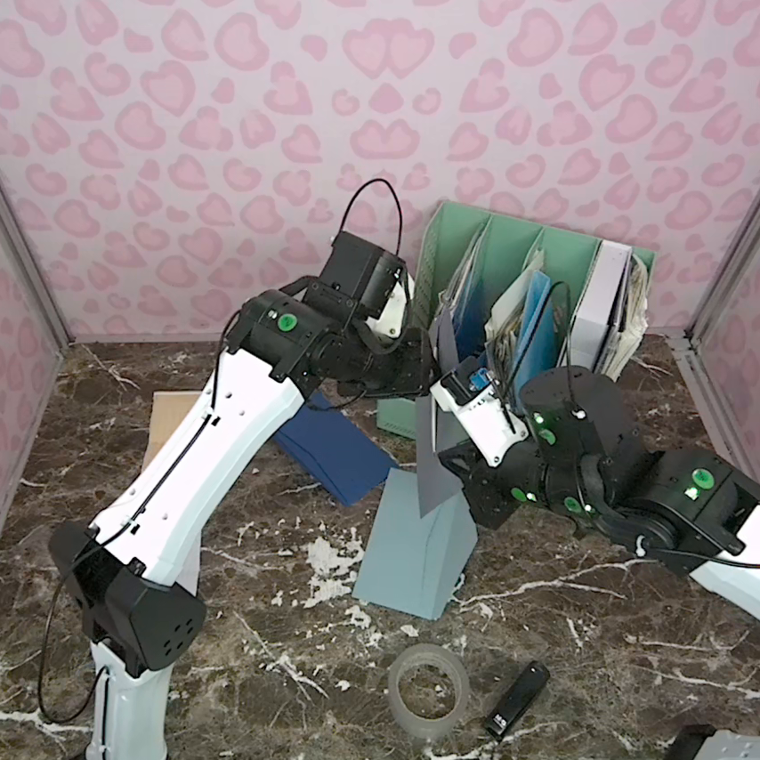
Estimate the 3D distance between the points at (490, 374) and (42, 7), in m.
0.749
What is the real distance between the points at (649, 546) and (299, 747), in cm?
53.5
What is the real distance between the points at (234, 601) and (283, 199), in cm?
61.6
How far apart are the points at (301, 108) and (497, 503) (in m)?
0.647
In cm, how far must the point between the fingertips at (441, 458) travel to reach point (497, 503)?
10.4
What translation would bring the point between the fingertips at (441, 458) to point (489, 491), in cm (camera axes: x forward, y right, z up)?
-9.8, 2.8, -2.0
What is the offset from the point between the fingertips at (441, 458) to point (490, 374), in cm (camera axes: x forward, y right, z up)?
-13.2, 2.2, 8.5
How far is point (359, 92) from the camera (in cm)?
93.7
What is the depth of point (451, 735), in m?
0.803
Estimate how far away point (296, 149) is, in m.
0.997
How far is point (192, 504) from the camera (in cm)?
48.6
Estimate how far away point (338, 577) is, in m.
0.937
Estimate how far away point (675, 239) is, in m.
1.122
